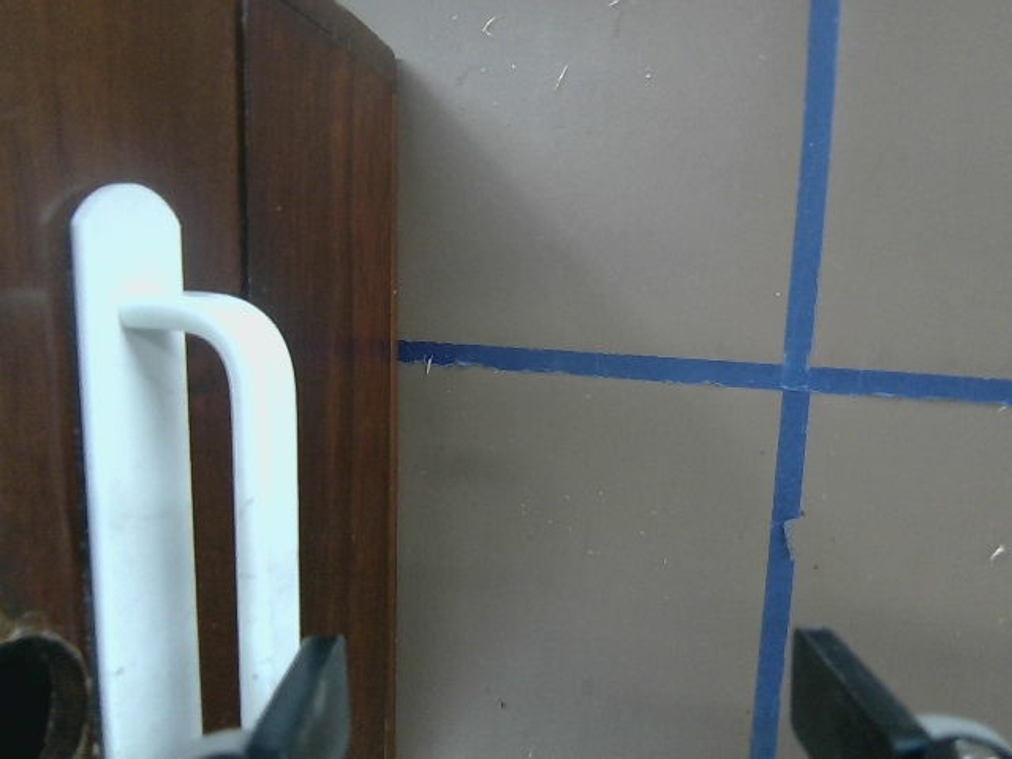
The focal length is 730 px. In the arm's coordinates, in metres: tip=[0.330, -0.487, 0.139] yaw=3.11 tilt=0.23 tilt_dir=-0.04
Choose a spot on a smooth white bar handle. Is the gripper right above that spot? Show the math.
Smooth white bar handle: at (135, 309)
Spot straight below the gripper: (619, 492)
Gap right in the picture ≈ -0.081 m
Gap up in the picture ≈ 0.075 m
Picture right, in the arm's axes = (cos(yaw), sin(yaw)) = (cos(3.11), sin(3.11)) = (-1.000, 0.032)
Picture up, in the arm's axes = (-sin(yaw), cos(yaw)) = (-0.032, -1.000)
Move = gap right × picture right + gap up × picture up = -0.081 × (-1.000, 0.032) + 0.075 × (-0.032, -1.000) = (0.079, -0.078) m
New position = tip + move = (0.330, -0.487) + (0.079, -0.078) = (0.409, -0.565) m
Distance to move = √(0.079² + (-0.078)²) = 0.111 m
Lined up (within 0.02 m)? 0.111 ≥ 0.02, so no
